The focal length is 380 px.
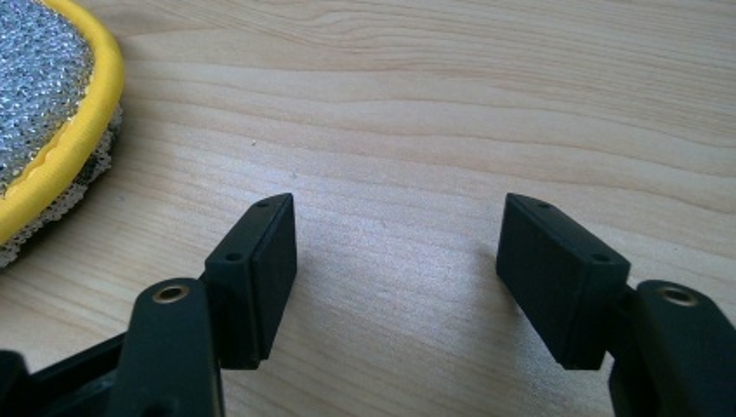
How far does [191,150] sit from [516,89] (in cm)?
12.1

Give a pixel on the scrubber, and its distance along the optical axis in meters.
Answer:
(35, 79), 0.104 meters

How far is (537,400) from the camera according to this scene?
0.304 ft

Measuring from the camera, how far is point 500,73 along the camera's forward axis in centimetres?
14.8

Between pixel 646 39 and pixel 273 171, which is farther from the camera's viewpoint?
pixel 646 39

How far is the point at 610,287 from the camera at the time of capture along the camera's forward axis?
2.55 inches

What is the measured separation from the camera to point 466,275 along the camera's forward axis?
4.27 inches

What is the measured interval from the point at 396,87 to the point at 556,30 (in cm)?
7.8

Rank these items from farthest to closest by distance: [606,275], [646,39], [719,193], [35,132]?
1. [646,39]
2. [719,193]
3. [35,132]
4. [606,275]

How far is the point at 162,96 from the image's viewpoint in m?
0.142

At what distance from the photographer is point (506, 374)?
0.096 m

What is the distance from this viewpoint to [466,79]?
0.146m

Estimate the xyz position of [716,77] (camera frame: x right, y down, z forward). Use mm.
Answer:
(138, -52, 148)

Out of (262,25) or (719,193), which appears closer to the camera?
(719,193)

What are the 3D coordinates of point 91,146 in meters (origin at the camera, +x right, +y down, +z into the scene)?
(-0.077, -0.017, 0.104)

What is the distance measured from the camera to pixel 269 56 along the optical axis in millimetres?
152

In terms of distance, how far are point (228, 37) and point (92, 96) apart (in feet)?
0.220

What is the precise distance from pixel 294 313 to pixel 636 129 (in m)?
0.134
